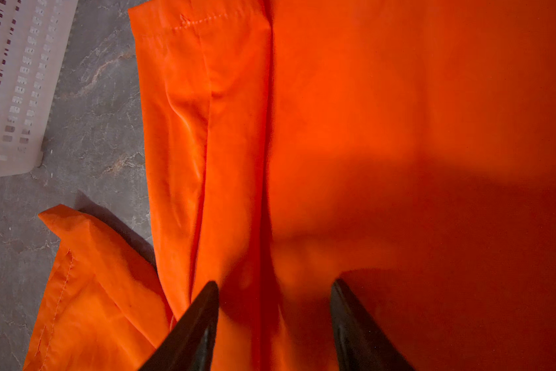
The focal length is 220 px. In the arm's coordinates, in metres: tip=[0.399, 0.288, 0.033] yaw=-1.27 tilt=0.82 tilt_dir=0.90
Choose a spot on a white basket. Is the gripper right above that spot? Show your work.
White basket: at (15, 25)
Going straight down, the gripper lands at: (282, 286)
Gap right in the image ≈ -0.283 m
Gap up in the image ≈ 0.215 m
Image right, in the arm's axes = (cos(yaw), sin(yaw)) = (cos(-1.27), sin(-1.27)) = (0.296, -0.955)
Image up, in the arm's axes = (-sin(yaw), cos(yaw)) = (0.955, 0.296)
Move = gap right · image right + gap up · image up = -0.283 · (0.296, -0.955) + 0.215 · (0.955, 0.296) = (0.122, 0.334) m
Goal = tip + move = (0.399, 0.288) + (0.122, 0.334) = (0.521, 0.622) m
Distance to move = √(0.122² + 0.334²) = 0.356 m
Lined up (within 0.02 m)? 0.356 ≥ 0.02, so no
